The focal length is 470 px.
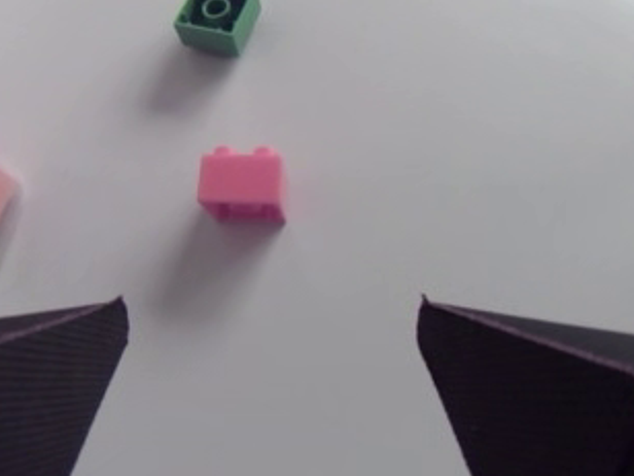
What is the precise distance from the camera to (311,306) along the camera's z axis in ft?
0.632

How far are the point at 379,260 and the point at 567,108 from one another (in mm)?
126

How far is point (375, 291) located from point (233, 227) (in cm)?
6.6

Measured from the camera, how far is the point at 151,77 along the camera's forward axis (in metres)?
0.213

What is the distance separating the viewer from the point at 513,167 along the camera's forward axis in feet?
0.662

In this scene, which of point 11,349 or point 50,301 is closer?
point 11,349

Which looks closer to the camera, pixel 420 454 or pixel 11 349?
pixel 11 349

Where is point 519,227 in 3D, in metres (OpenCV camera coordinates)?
(0.091, -0.003, 0.197)

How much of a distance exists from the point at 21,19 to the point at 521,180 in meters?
0.299

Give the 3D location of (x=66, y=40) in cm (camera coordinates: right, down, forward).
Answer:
(-14.1, -11.1, 22.0)

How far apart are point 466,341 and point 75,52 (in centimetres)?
24.1

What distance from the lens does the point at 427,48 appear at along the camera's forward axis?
214mm

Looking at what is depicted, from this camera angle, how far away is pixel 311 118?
20.8 cm

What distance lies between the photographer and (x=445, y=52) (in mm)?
213

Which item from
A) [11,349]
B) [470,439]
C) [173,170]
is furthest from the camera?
[173,170]

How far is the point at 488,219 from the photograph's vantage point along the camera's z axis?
0.198 meters

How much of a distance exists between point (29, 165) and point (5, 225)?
3.4cm

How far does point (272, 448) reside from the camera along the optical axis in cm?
18.1

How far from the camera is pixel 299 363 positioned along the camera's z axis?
7.41 inches

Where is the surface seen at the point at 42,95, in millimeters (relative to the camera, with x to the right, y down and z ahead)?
(-149, -75, 213)

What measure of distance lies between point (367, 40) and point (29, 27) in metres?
0.201

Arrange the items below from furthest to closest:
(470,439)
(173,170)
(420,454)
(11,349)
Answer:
(173,170) → (420,454) → (470,439) → (11,349)

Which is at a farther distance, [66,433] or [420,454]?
[420,454]
